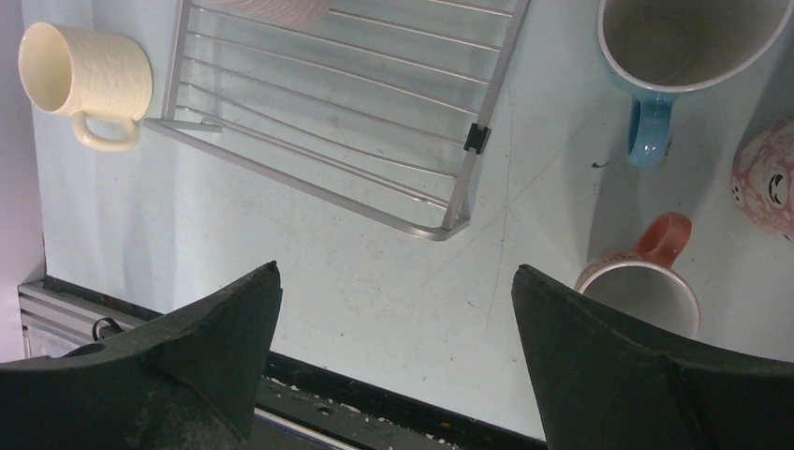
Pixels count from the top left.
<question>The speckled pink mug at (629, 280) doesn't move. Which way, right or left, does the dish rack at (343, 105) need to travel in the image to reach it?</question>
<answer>Right</answer>
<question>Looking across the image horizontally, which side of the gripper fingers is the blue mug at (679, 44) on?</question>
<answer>Right</answer>
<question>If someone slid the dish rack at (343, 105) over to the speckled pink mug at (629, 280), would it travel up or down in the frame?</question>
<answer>Down</answer>
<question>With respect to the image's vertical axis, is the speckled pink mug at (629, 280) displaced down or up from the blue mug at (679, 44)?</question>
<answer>Down</answer>
